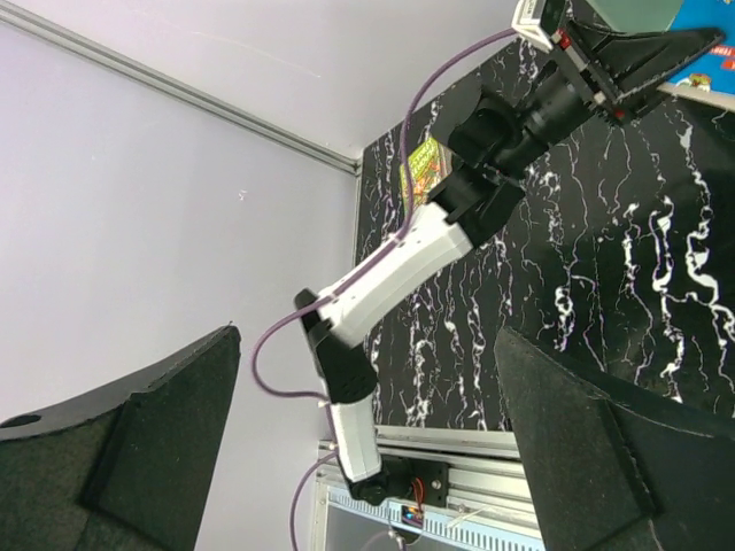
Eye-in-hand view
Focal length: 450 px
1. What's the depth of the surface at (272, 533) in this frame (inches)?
37.0 in
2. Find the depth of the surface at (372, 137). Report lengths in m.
1.155 m
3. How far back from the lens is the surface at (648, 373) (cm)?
52.6 cm
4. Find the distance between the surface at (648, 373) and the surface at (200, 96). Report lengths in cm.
101.0 cm
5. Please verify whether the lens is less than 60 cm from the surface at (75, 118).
Nope
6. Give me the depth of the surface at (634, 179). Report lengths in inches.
23.3 in
